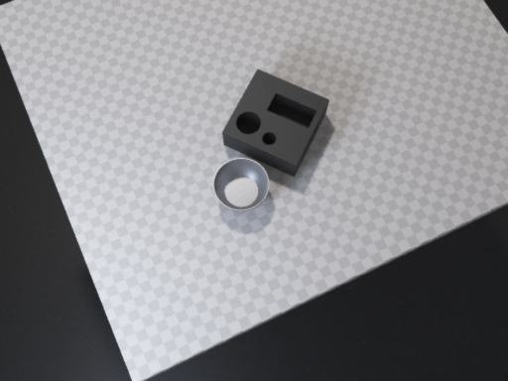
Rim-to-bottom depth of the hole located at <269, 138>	1.8 inches
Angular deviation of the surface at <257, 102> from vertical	90 deg
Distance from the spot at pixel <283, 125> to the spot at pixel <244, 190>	5.2 inches
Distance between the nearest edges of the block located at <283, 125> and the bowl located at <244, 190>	0.8 inches
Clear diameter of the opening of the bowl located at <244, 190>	3.7 inches
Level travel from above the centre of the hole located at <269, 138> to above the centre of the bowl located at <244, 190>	3.7 inches
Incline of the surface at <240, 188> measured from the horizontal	0 deg
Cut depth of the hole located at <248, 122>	1.8 inches
